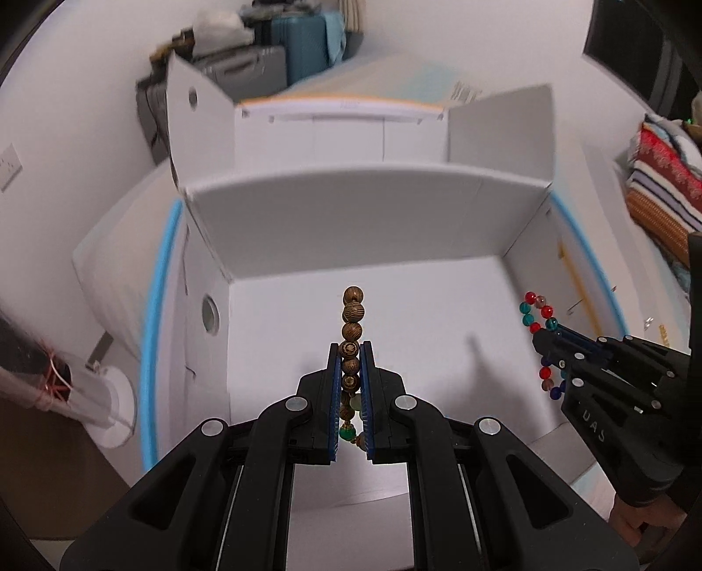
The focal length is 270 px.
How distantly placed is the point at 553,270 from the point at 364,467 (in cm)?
25.8

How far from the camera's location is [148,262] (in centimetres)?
25.4

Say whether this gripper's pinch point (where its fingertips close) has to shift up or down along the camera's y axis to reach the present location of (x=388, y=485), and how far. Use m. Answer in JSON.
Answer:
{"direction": "down", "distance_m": 0.124}

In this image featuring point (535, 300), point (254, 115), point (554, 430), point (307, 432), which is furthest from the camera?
point (254, 115)

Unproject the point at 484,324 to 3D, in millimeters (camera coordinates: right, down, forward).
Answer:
(141, 37, 254)

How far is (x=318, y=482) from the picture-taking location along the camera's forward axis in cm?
17.4

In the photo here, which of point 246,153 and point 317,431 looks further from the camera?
point 246,153

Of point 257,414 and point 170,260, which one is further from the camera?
point 257,414

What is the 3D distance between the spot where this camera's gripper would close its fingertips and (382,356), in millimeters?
110

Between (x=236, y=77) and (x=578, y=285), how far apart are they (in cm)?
84.5

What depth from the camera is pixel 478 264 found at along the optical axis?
0.29 meters

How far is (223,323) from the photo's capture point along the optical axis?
227 millimetres

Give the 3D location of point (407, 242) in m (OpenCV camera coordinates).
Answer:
(0.057, -0.045, 0.256)

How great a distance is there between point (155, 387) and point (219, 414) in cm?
9.2

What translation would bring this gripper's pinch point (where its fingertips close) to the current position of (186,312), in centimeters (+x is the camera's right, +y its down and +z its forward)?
(-10.8, -1.9, 2.5)

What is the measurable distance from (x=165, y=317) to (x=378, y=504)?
0.20 meters

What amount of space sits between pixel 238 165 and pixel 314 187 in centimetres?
24.0

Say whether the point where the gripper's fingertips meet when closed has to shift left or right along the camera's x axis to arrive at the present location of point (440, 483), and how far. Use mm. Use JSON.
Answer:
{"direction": "right", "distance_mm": 19}

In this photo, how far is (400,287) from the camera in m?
0.27

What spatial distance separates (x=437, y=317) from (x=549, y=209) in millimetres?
167

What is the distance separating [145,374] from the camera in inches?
3.94

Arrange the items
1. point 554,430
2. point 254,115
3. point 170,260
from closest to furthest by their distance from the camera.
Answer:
point 170,260 → point 554,430 → point 254,115

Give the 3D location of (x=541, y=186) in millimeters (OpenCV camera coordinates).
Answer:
(191, -101, 204)

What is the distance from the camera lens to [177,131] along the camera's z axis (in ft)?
0.48

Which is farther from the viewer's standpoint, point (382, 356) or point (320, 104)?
point (320, 104)

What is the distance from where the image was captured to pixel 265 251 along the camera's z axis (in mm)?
232

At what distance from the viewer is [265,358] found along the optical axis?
225 mm
